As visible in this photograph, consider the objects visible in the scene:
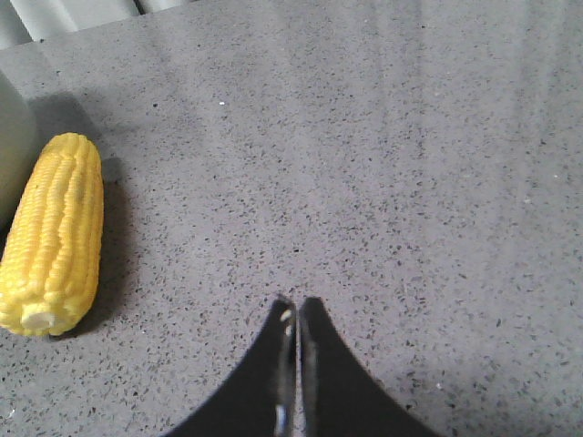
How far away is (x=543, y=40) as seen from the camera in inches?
13.77

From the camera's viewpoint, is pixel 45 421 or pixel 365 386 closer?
pixel 365 386

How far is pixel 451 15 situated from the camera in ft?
1.334

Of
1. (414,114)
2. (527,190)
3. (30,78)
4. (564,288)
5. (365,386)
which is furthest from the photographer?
(30,78)

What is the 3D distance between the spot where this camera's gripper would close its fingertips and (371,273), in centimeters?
12.5

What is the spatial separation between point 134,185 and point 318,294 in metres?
0.175

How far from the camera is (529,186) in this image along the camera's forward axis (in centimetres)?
25.3

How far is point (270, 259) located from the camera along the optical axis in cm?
25.6

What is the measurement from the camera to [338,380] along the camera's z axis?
0.254 feet

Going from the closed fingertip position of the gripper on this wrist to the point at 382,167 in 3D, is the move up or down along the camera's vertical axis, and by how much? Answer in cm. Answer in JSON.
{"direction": "up", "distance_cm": 5.8}

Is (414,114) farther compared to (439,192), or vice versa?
(414,114)

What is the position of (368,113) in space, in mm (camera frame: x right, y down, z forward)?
(55, -71, 332)

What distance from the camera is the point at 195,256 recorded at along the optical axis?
27.0 centimetres

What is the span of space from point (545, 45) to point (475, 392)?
0.281 metres

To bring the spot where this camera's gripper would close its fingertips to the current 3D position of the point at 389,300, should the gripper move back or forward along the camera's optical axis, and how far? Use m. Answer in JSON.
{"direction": "forward", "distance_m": 0.105}

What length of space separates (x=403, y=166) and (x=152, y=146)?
20.1cm

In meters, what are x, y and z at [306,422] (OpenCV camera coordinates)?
(0.002, 0.046, 0.096)

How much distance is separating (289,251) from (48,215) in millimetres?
136

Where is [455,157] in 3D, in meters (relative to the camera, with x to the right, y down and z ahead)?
(0.101, -0.033, 0.281)

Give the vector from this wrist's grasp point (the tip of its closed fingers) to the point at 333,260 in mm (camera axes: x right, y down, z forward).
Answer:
(21, -3, 129)

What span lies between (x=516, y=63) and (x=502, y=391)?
0.252 metres

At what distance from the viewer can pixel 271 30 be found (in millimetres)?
464

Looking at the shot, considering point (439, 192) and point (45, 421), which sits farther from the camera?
point (439, 192)

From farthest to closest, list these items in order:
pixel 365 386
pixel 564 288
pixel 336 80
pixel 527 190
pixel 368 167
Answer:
pixel 336 80
pixel 368 167
pixel 527 190
pixel 564 288
pixel 365 386

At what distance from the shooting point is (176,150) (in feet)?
1.150

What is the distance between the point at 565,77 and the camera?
313 millimetres

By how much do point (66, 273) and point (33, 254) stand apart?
0.020 m
